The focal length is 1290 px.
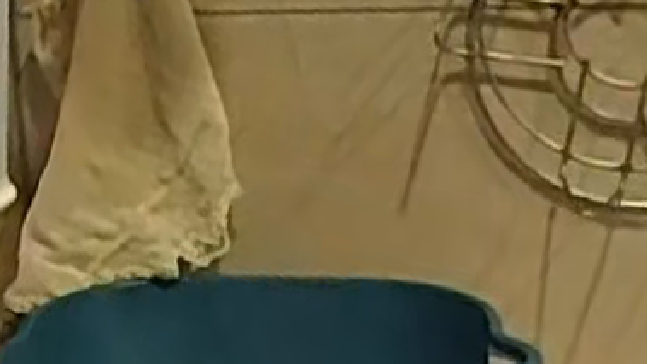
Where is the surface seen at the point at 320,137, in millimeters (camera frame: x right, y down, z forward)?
(-2, -22, 627)

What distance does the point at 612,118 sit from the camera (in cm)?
60.2

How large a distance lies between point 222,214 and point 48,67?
0.114 m

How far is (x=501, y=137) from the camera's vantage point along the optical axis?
2.010 ft

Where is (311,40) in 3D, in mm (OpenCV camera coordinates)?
(-6, -67, 610)

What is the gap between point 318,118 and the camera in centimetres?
62.3

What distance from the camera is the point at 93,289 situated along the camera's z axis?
608 mm

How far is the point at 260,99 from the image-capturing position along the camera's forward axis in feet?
2.034

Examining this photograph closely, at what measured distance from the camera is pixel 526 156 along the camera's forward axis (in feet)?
2.013

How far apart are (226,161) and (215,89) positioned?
0.118 ft

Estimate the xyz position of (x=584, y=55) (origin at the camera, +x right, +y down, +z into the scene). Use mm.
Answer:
(117, -57, 591)

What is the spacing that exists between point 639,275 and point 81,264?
264mm

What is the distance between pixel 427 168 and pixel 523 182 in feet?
0.146

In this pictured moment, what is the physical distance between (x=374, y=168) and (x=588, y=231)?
4.04 inches

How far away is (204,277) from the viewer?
0.630 metres

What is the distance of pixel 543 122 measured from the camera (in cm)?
60.8

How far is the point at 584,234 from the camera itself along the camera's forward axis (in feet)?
2.029

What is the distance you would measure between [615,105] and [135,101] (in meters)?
0.221
